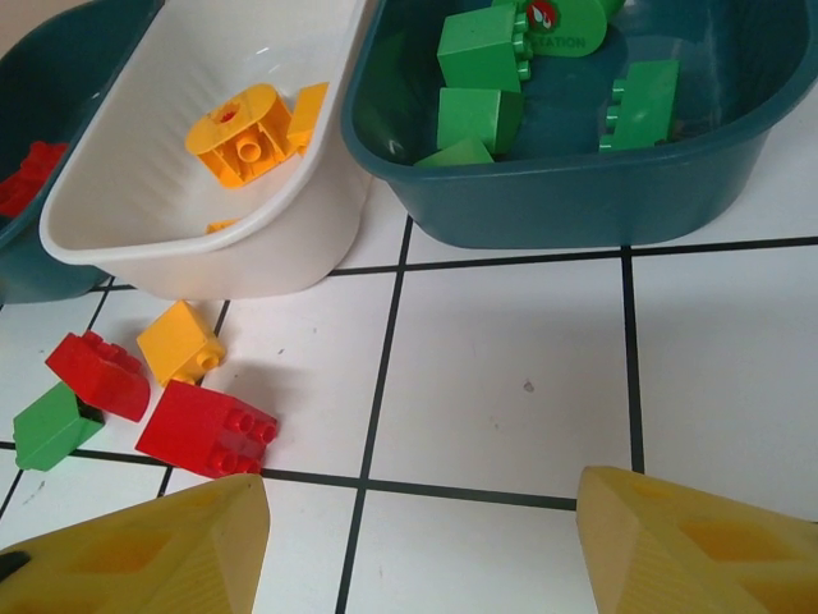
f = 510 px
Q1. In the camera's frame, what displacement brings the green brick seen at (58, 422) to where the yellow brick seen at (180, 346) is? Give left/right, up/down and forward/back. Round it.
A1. Right: 0.06 m, up: 0.04 m, back: 0.00 m

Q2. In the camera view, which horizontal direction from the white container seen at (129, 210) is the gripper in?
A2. Right

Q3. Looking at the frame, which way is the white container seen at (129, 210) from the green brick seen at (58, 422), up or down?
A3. Up

